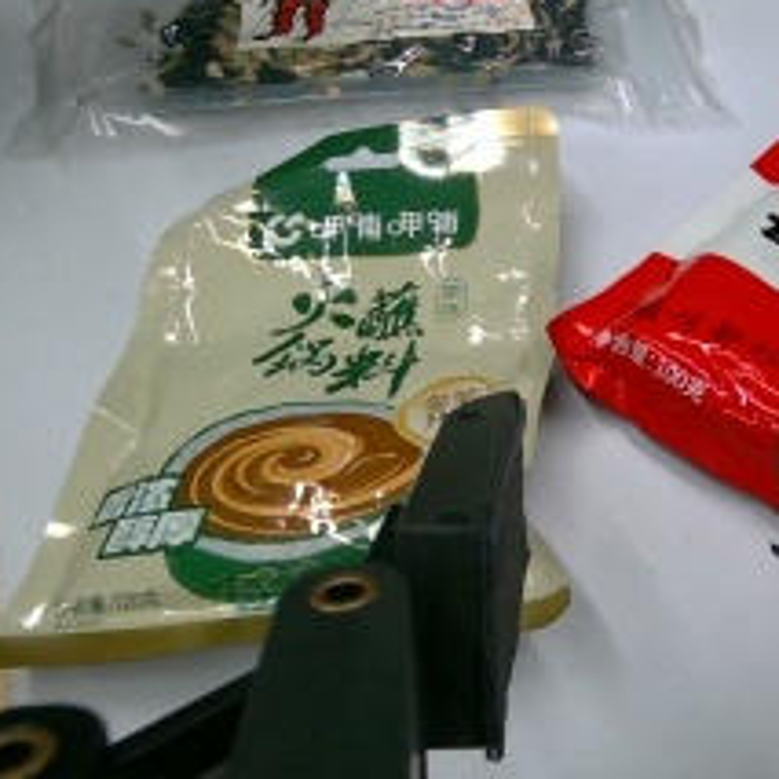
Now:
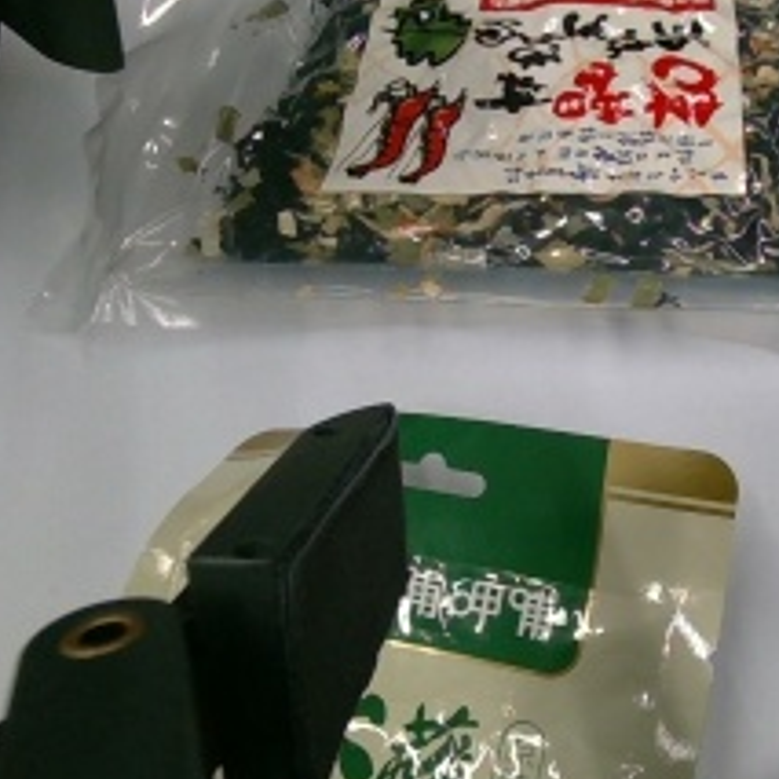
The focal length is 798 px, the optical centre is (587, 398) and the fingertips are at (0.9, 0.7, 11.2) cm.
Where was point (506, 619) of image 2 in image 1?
[427, 230]
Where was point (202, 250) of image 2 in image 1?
[150, 90]
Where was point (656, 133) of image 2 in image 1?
[470, 3]
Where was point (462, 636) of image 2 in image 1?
[400, 244]
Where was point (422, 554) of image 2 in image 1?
[364, 207]
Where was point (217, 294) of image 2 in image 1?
[171, 110]
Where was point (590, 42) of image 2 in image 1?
out of view
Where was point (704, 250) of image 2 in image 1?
[514, 58]
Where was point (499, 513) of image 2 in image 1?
[411, 175]
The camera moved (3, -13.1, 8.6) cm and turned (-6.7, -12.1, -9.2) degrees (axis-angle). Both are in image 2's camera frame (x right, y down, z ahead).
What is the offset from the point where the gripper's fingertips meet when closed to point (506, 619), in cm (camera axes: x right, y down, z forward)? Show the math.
Same point in image 1: (427, 230)
Lens distortion: small
Without the rotation = (427, 230) rotated by (6.7, 12.1, 9.2) degrees = (631, 123)
Shift in y = 123 − 619 = -496 px
Pixels from centre = 123 − 398 = -275 px
Depth = (focal length × move down − pixels from centre × move ahead) / shift = (798 × (-13.1) − (-275) × 8.6) / (-496) = (-10453.8 − (-2365)) / (-496) = -8088.8 / (-496) = 16.3 cm
Right of the camera = (x − centre x) × depth / focal length = (506 − 587) × 16.3 / 798 = -1.7 cm
Down from the camera = (y − centre y) × depth / focal length = (619 − 398) × 16.3 / 798 = 4.5 cm
Offset = (right, down, depth) − fingertips = (-1.7, 4.5, 16.3) − (0.9, 0.7, 11.2) = (-2.6, 3.8, 5.1) cm
If I closed now, would that point be between the fingertips? no
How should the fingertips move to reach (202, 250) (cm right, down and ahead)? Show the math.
Same point in image 1: (150, 90)
Lens distortion: small
Without the rotation = (150, 90) rotated by (6.7, 12.1, 9.2) degrees = (390, -44)
Shift in y = -44 − 250 = -294 px
Pixels from centre = -44 − 398 = -442 px
Depth = (focal length × move down − pixels from centre × move ahead) / shift = (798 × (-13.1) − (-442) × 8.6) / (-294) = (-10453.8 − (-3801.2)) / (-294) = -6652.6 / (-294) = 22.6 cm
Right of the camera = (x − centre x) × depth / focal length = (202 − 587) × 22.6 / 798 = -10.9 cm
Down from the camera = (y − centre y) × depth / focal length = (250 − 398) × 22.6 / 798 = -4.2 cm
Offset = (right, down, depth) − fingertips = (-10.9, -4.2, 22.6) − (0.9, 0.7, 11.2) = (-11.8, -4.9, 11.4) cm
If I closed now, would that point be between the fingertips? no
